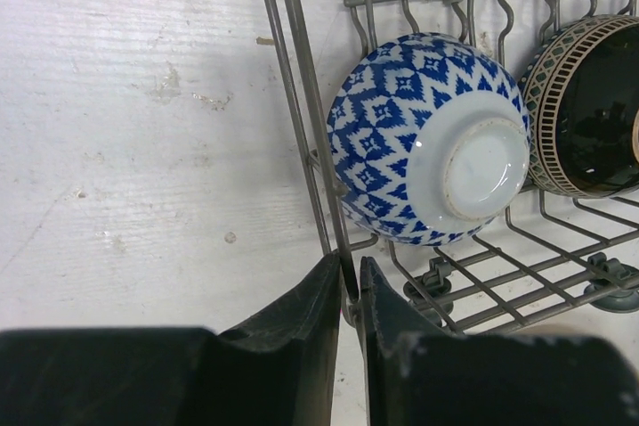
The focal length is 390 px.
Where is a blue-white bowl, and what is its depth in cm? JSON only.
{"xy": [428, 119], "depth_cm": 16.3}
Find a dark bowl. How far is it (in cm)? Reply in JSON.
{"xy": [617, 84], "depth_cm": 19.4}
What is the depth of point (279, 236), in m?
0.233
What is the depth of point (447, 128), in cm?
16.4
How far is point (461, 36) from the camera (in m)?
0.217
